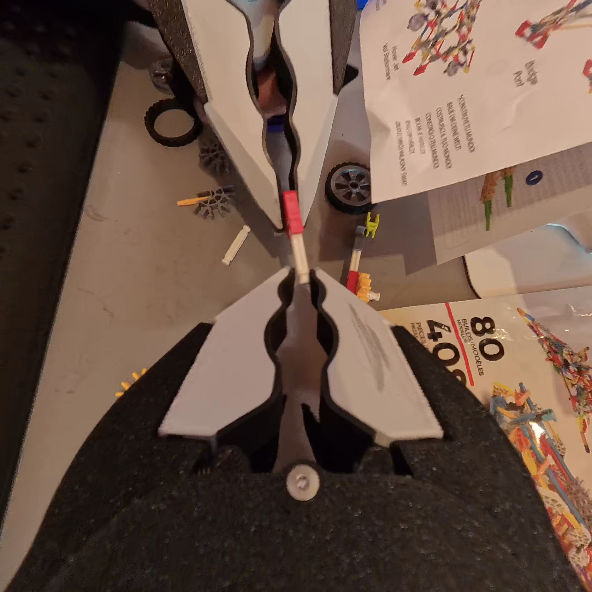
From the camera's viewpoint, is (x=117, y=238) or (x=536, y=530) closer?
(x=536, y=530)

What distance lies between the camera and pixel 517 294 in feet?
0.68

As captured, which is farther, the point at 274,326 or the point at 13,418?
the point at 13,418

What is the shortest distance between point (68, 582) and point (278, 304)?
0.260 ft

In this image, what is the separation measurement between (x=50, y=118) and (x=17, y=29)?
0.09m

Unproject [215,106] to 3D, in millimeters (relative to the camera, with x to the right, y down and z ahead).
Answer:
(-36, -85, 131)

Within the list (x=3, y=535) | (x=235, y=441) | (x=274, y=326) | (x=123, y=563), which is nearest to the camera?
(x=123, y=563)

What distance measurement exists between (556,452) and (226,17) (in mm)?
300

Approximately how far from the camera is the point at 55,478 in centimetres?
16.6

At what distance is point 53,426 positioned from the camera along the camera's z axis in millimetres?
174

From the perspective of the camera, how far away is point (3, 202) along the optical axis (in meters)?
0.19

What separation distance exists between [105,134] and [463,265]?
304 millimetres

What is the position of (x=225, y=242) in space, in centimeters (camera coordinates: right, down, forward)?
(-5.2, -4.0, 21.5)

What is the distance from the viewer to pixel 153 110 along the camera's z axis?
239mm

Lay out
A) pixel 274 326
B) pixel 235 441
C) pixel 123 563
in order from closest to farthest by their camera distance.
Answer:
1. pixel 123 563
2. pixel 235 441
3. pixel 274 326

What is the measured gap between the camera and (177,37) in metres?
0.12

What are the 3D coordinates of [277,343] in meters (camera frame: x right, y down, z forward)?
(-0.007, 0.018, 0.107)

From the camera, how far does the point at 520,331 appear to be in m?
0.20

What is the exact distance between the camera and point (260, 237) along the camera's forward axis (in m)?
0.22

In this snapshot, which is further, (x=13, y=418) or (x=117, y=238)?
(x=117, y=238)

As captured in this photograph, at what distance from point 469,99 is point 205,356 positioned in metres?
0.12

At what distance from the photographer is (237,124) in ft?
0.44

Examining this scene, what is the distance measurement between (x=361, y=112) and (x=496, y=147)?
20.6 centimetres
